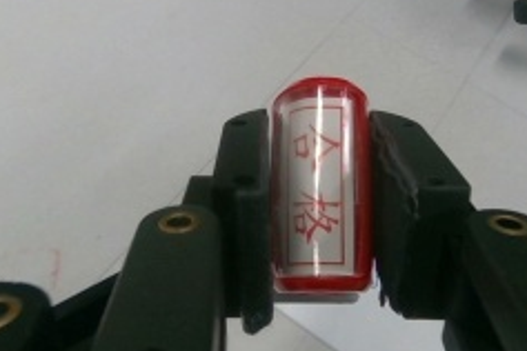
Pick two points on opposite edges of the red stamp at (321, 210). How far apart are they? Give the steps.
True size ≈ 4.8 cm
Endpoints: (321, 78), (321, 298)
Size in pixels = 298 − 78 = 220 px
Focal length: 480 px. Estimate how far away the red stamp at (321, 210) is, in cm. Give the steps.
Distance = focal length × true size / size in pixels = 480 × 4.8 / 220 = 10.5 cm
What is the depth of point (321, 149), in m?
0.10
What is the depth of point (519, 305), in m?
0.06
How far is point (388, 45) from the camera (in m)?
0.33
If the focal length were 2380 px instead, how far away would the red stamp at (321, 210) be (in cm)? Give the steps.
Distance = focal length × true size / size in pixels = 2380 × 4.8 / 220 = 51.9 cm
